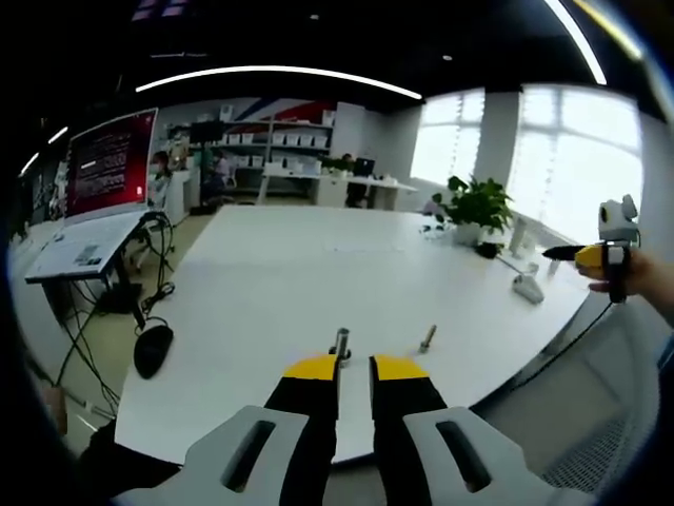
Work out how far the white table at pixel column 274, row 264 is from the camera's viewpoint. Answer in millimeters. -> 598 millimeters
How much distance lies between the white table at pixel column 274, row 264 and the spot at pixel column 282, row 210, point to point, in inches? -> 23.3 inches
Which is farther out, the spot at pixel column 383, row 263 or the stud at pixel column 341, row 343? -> The spot at pixel column 383, row 263
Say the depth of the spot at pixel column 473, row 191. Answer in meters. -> 0.949 meters
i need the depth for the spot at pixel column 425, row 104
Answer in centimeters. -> 384.1 centimeters
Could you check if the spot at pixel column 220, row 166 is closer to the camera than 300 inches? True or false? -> True
